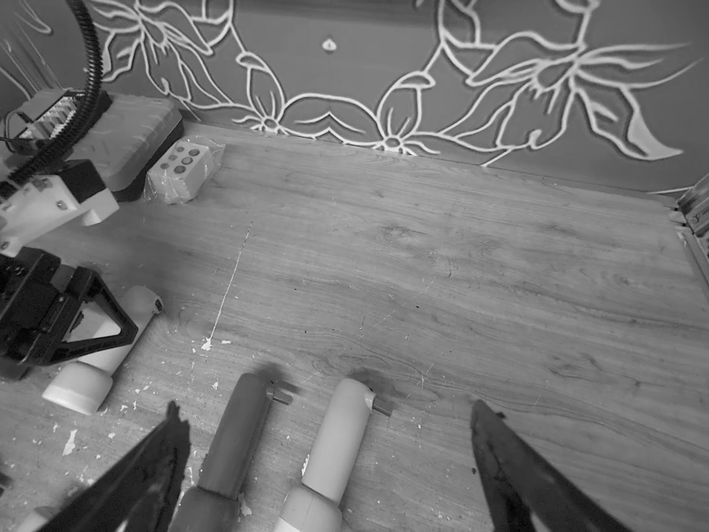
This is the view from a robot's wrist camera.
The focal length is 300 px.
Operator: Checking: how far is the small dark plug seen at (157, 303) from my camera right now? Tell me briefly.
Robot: 33.0 cm.
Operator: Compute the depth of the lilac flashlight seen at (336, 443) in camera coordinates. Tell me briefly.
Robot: Depth: 25.1 cm.
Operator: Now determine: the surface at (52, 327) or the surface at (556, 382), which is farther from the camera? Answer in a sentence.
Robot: The surface at (556, 382) is farther.
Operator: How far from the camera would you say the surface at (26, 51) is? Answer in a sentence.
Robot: That's 53.3 cm.
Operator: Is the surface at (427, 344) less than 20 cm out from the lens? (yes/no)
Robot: No.
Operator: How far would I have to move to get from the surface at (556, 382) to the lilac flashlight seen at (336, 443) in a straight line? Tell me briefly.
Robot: approx 23.6 cm
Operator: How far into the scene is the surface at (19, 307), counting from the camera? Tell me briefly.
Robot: 18.5 cm.
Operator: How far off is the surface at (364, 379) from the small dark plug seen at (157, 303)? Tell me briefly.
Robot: About 25.0 cm, straight-line.
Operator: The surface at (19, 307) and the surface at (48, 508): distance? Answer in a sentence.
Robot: I'd say 17.8 cm.
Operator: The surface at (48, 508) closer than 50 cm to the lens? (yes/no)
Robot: Yes.
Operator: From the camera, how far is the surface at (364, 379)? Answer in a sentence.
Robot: I'd say 31.6 cm.
